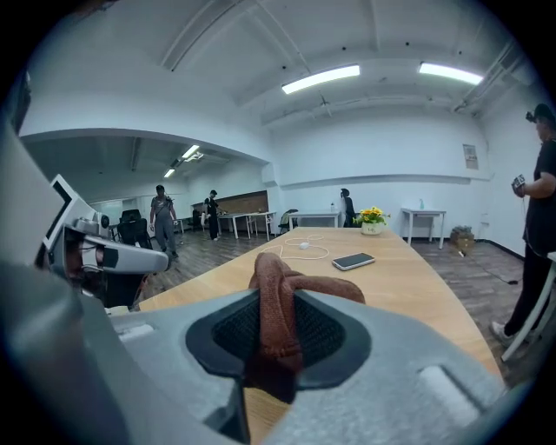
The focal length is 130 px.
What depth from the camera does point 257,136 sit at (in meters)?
2.815

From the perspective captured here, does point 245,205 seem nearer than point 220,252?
No

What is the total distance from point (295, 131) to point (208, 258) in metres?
3.695

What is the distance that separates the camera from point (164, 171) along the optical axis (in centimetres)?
441.9

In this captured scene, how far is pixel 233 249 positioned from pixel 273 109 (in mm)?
3526

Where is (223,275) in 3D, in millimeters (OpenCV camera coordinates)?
(-206, 186, 442)

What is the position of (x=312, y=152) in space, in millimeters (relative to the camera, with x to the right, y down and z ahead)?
(790, -1758, 2936)

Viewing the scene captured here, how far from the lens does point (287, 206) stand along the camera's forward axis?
145.72 inches

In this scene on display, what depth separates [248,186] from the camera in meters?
4.178

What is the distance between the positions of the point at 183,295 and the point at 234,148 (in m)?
2.683

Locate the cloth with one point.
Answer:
(279, 316)

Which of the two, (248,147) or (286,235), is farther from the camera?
(248,147)

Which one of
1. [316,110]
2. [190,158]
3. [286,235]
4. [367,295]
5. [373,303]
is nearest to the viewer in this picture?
[373,303]

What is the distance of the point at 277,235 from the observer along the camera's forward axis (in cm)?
379.7

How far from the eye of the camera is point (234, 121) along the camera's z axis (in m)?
2.218

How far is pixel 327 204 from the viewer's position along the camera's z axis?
311.5cm

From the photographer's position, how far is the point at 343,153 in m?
2.596

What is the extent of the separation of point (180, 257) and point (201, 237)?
6.613 ft
